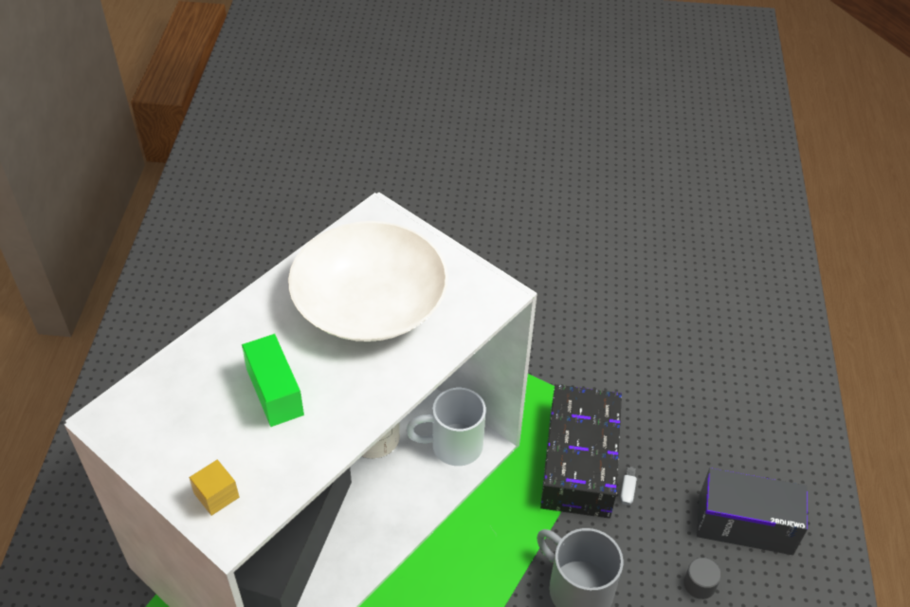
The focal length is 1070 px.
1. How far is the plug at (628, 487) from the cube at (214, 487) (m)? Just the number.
0.63
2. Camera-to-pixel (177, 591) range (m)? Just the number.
1.24
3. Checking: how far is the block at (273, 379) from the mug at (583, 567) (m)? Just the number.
0.52
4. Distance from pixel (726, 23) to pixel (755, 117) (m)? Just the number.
0.30
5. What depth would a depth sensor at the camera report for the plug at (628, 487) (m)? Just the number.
1.46
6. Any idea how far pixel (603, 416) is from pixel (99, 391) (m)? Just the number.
0.73
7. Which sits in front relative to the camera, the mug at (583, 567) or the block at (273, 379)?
block
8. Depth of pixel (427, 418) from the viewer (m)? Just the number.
1.44
